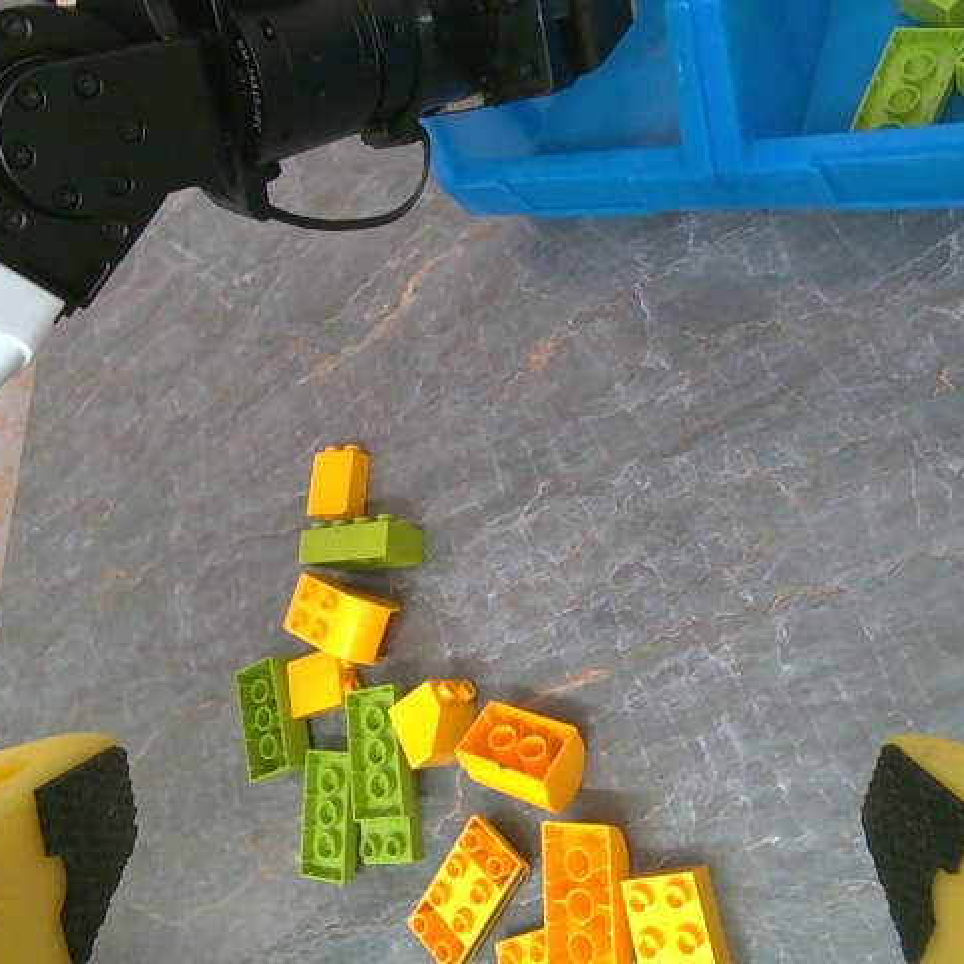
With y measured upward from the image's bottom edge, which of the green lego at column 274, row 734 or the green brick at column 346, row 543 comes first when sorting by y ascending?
the green lego
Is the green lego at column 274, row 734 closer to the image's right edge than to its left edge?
no
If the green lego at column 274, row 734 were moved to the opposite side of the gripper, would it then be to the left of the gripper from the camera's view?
no
